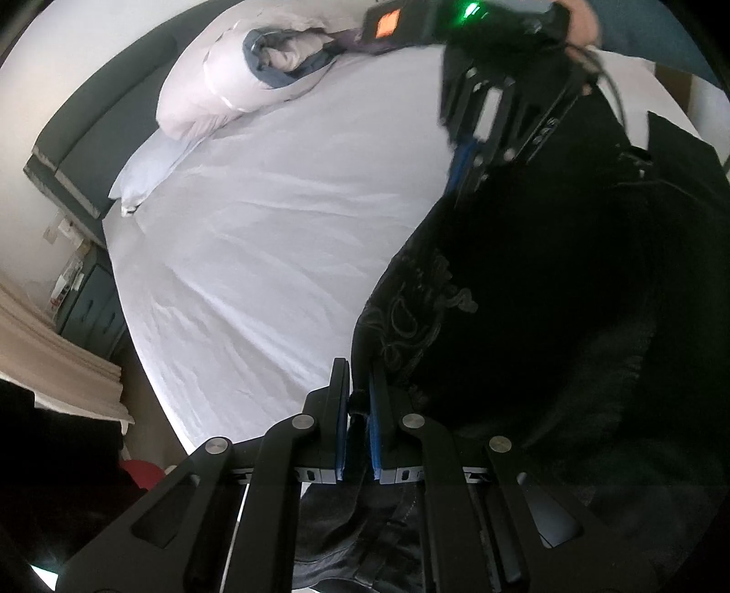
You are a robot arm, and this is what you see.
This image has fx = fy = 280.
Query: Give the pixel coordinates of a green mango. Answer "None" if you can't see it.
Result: None
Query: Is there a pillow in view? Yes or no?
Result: Yes.
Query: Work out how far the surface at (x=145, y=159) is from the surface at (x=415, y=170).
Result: About 36.6 in.
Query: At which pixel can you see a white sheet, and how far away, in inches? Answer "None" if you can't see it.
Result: (x=273, y=228), 14.9 in
